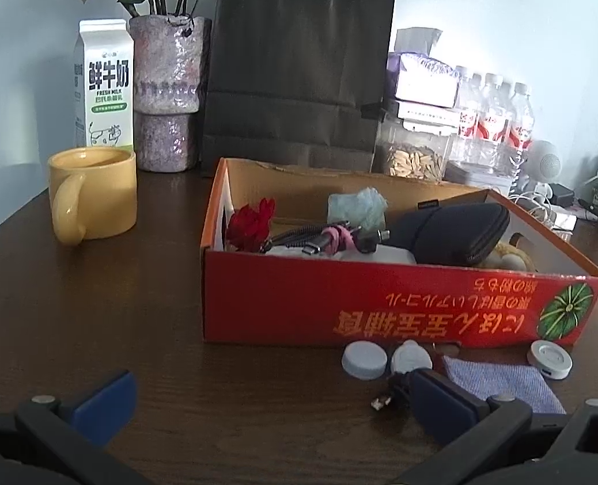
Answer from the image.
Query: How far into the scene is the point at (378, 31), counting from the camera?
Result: 563 mm
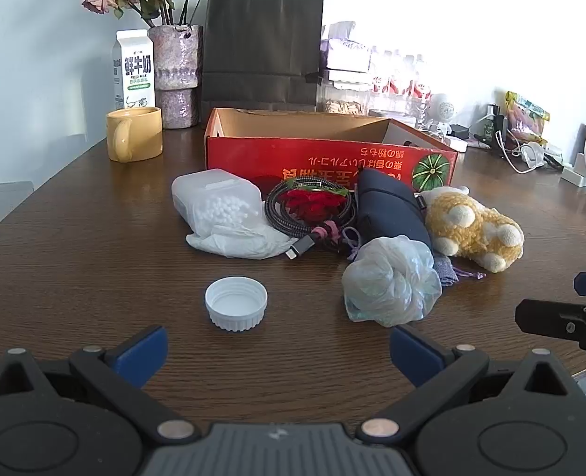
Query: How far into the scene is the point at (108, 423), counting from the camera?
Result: 53 mm
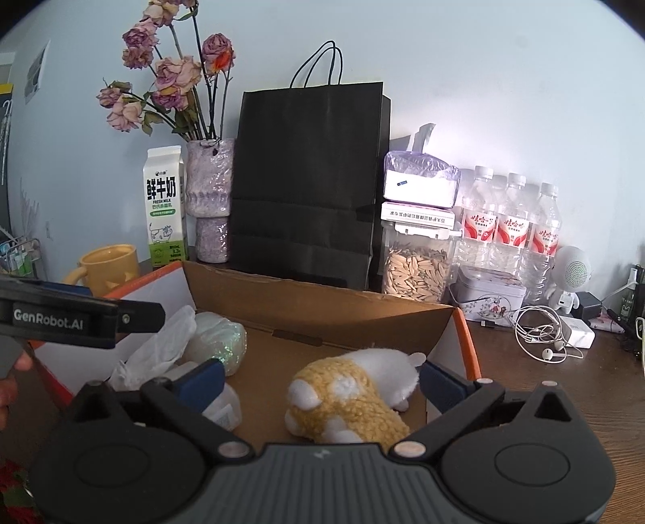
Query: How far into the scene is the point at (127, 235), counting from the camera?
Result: 800 mm
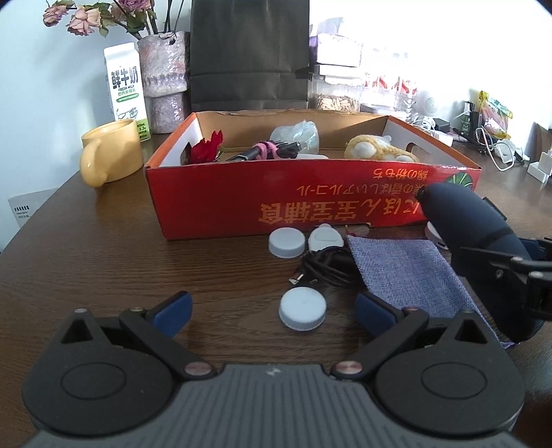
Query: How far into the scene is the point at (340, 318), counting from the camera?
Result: 159 mm
